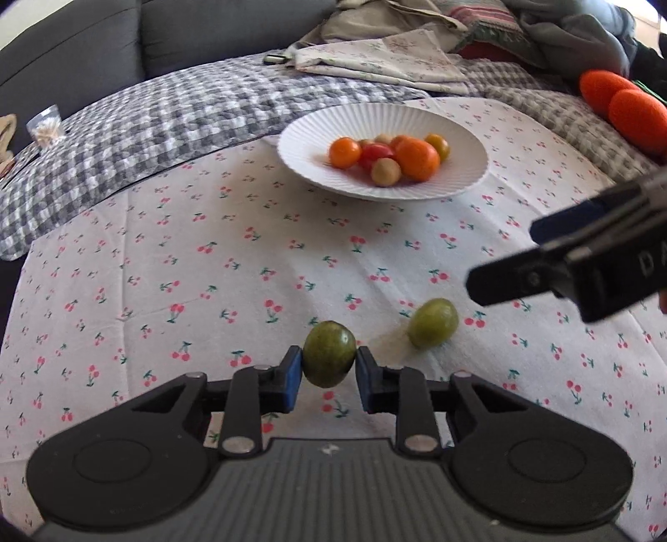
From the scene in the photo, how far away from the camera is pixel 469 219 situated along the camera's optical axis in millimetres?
265

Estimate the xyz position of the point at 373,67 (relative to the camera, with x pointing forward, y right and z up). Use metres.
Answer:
(0.417, 0.072, 0.348)

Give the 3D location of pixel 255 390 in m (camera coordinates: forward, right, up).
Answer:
(0.087, -0.022, -0.033)

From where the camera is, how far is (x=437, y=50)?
470 mm

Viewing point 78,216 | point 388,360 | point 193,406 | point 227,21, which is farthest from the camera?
point 227,21

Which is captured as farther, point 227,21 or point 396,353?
point 227,21

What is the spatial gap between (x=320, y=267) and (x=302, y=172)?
0.084 m

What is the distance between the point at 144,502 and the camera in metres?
0.037

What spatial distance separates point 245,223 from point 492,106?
0.459 meters

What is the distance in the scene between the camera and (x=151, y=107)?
35.8 cm

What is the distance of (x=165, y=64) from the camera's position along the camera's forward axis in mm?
606

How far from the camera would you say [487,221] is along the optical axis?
0.262 metres

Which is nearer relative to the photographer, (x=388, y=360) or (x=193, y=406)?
(x=193, y=406)

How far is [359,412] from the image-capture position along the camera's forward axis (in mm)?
168

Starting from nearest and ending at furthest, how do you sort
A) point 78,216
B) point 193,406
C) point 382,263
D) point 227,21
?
point 193,406, point 382,263, point 78,216, point 227,21

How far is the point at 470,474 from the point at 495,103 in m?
0.576

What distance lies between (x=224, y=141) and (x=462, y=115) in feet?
1.171

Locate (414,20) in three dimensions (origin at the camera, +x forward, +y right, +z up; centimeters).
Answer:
(52.9, 20.4, 62.3)

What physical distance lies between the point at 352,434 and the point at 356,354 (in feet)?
0.176

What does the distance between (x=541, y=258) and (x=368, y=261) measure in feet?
0.507

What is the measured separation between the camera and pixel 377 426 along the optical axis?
0.161m

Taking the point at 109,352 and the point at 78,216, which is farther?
the point at 78,216

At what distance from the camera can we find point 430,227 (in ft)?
0.856
